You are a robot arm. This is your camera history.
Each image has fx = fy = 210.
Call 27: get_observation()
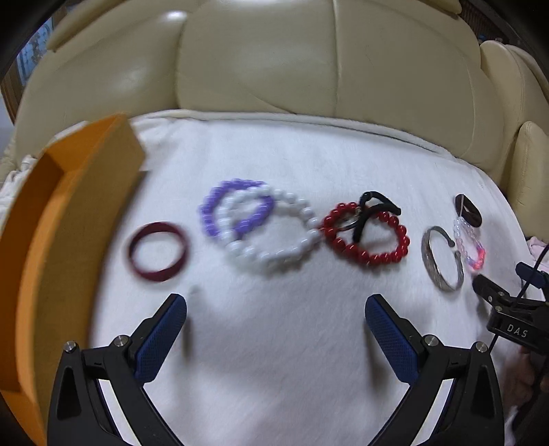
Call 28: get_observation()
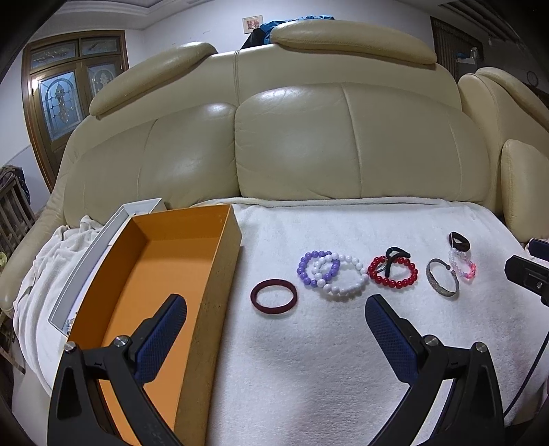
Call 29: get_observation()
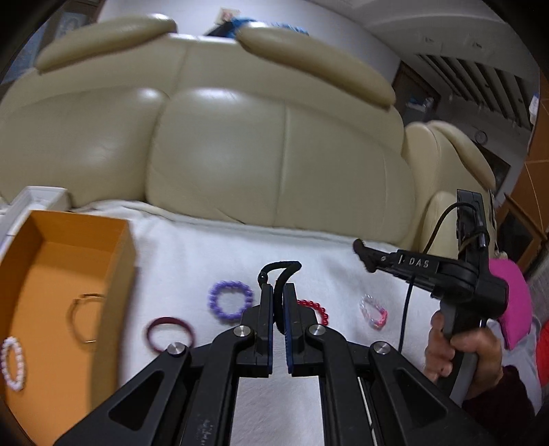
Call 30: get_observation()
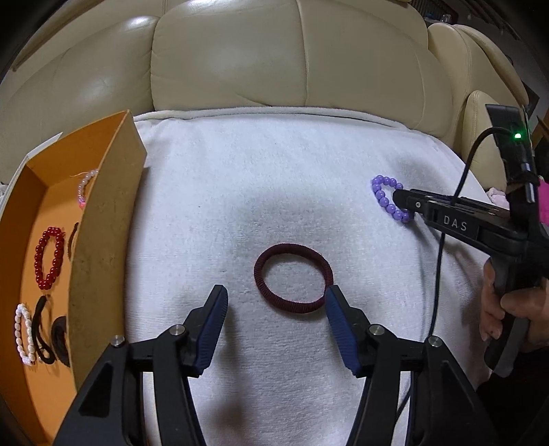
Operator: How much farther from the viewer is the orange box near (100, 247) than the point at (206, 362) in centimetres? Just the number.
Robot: 3.3
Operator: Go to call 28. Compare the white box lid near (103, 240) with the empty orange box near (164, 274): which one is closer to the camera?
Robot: empty orange box
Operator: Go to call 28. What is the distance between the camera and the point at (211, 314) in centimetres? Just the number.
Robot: 19.8
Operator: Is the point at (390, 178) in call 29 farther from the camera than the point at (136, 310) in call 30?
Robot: Yes
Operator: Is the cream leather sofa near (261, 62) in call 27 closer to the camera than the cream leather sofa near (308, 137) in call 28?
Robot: Yes
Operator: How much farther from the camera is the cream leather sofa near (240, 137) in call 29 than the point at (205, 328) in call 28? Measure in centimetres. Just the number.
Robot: 15.7
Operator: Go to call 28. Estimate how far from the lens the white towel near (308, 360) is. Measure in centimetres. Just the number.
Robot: 17.8
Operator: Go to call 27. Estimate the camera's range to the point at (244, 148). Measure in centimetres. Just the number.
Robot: 20.4
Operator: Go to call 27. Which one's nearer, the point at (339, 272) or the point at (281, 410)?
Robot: point at (281, 410)
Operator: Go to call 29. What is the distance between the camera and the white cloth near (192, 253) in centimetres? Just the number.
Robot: 28.7
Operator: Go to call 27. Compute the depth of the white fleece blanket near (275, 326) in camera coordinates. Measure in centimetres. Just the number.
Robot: 11.3
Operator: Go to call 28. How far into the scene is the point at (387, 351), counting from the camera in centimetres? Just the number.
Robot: 7.7
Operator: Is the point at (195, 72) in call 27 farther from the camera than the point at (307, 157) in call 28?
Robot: No
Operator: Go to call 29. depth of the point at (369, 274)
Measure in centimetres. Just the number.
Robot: 36.9
